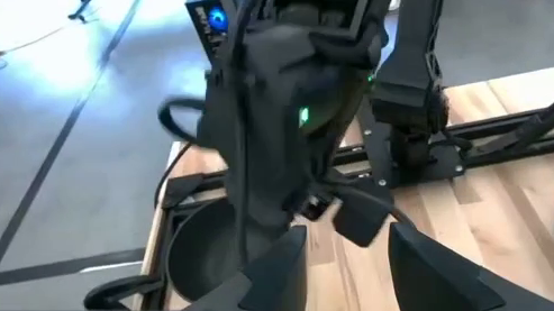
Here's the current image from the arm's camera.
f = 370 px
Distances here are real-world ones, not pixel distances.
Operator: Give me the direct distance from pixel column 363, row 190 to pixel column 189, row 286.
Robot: around 24.0 cm
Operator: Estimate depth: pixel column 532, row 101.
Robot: around 55.0 cm
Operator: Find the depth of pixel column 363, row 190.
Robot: around 30.7 cm
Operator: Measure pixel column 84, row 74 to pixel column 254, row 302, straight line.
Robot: around 340.1 cm
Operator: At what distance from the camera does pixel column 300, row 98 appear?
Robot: around 19.4 cm
